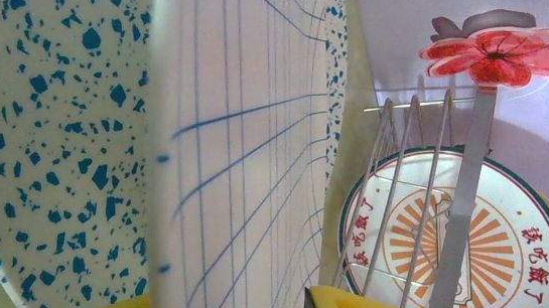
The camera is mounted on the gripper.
Prompt: Could you check if the patterned plate at x=513, y=288 is to the left or right of the speckled plate at x=51, y=10 in this image?
Options: left | right
Response: right

Prompt: To put the patterned plate at x=513, y=288 at the speckled plate at x=51, y=10, which way in the frame must it move? Answer with up or down.
Options: up | down
Response: up

Prompt: Destination is the patterned plate at x=513, y=288. Moving the speckled plate at x=51, y=10 there: closer to the camera or farther from the camera?
Options: closer | farther
Response: farther

